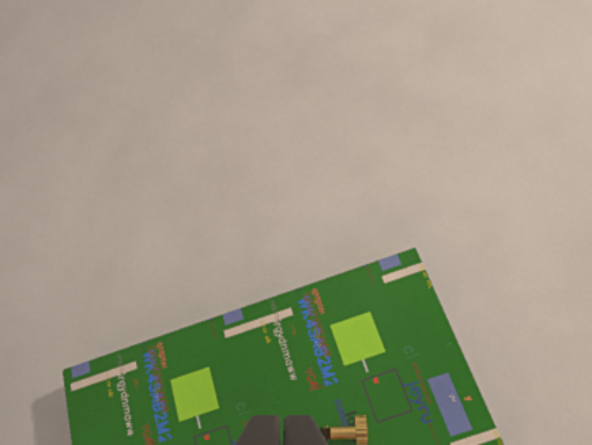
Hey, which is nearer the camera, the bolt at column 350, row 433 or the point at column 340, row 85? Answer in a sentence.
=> The bolt at column 350, row 433 is closer to the camera.
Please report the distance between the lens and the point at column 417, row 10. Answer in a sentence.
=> I'd estimate 37.6 cm.
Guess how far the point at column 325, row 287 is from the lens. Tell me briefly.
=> About 28.0 cm from the camera.
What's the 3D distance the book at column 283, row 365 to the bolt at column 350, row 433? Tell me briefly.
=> Around 4.5 cm.
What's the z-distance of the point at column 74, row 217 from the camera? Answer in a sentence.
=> That's 34.7 cm.
